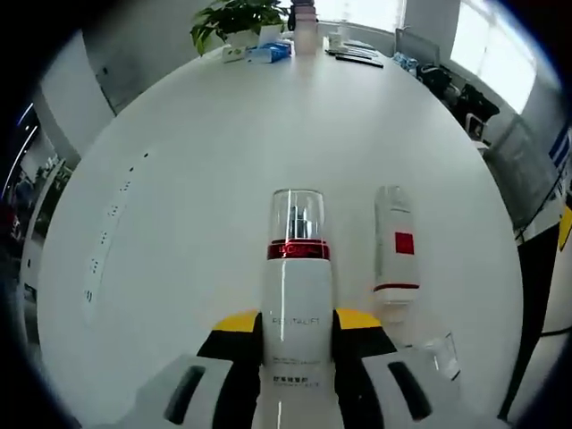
closer to viewer the red square at pixel <405, 243> vs the white table at pixel <206, 161> = the red square
closer to viewer the surface at <231, 147> vs the surface at <273, 87> = the surface at <231, 147>
closer to viewer the surface at <201, 135> vs the surface at <173, 236> = the surface at <173, 236>
closer to viewer the surface at <150, 130> vs the surface at <313, 131> = the surface at <313, 131>
the surface at <317, 154> depth (from camera) = 19.1cm
Euclidean the surface at <173, 236>–the white table at pixel <206, 161> = 9.6cm
